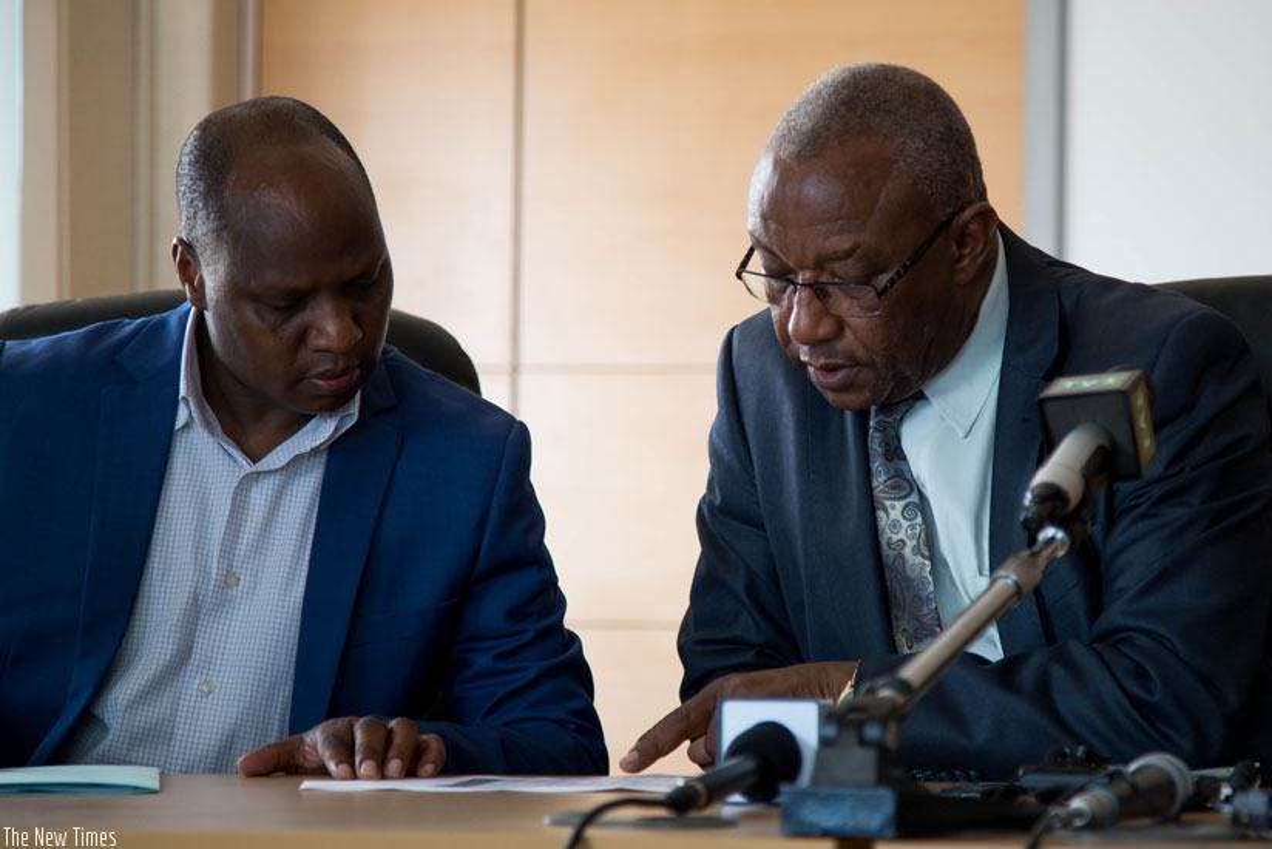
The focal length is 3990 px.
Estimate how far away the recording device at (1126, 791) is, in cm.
251.9
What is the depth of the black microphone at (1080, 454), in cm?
256.5
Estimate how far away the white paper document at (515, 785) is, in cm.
272.3
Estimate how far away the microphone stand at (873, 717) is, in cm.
245.0
